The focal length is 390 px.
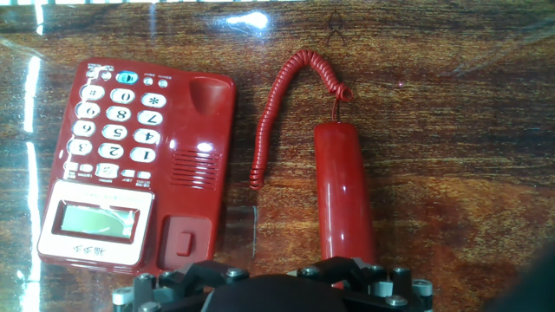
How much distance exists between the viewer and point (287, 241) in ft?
1.382

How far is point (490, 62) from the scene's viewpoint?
42.6cm

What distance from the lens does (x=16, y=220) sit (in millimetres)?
417

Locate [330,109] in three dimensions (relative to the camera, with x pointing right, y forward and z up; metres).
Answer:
(0.055, 0.423, 0.046)

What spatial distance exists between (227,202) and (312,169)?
9.8 centimetres

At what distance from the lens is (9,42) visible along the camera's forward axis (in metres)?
0.417

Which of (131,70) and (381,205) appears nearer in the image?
(131,70)

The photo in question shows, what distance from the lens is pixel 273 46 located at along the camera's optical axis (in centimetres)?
42.2

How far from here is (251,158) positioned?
421 millimetres

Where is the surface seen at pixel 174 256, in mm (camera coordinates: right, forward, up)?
(-100, 373, -99)

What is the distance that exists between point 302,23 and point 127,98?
19.6cm

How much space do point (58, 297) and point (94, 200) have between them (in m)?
0.137

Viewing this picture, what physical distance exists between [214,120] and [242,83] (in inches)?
2.28

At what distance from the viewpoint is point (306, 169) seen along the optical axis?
42.2 centimetres

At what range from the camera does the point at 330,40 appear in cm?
42.3

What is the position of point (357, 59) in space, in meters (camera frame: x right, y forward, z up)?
(0.084, 0.423, 0.100)

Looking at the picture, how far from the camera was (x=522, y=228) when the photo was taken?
0.426 metres

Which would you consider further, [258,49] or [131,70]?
[258,49]

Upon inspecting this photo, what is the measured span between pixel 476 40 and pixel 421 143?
12.6 cm

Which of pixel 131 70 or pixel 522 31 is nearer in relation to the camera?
pixel 131 70

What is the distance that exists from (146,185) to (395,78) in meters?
0.279
